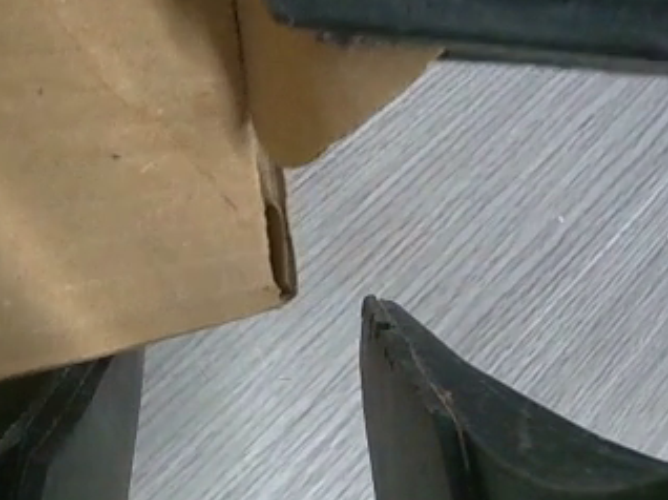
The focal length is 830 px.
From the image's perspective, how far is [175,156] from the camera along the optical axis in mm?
86

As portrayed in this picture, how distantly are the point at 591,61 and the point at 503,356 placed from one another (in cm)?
18.5

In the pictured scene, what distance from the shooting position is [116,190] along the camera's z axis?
0.085 m

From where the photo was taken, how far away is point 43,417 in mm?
89

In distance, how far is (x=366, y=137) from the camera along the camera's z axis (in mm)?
216

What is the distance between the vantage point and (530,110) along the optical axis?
24.9 centimetres

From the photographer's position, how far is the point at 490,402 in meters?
0.097

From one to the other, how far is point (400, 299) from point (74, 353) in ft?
0.483

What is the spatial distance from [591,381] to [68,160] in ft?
0.697

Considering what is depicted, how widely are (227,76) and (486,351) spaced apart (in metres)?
0.168

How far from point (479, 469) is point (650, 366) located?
0.728ft

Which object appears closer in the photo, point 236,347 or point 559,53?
point 559,53

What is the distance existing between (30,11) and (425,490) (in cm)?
6.7

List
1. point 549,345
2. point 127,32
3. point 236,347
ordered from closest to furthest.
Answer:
point 127,32 → point 236,347 → point 549,345

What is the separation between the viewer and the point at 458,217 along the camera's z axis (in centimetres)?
23.3

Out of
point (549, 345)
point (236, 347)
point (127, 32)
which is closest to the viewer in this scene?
point (127, 32)

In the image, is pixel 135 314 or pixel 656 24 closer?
pixel 656 24

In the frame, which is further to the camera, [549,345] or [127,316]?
[549,345]

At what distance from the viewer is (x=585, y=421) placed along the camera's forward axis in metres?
0.259

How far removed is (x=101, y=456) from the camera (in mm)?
110

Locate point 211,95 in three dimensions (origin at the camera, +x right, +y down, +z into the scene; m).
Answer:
(-0.013, -0.016, 0.084)

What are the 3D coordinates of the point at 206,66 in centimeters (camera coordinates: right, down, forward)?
(-1.3, -1.9, 8.3)

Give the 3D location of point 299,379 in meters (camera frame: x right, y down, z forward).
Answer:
(-0.009, 0.031, 0.203)
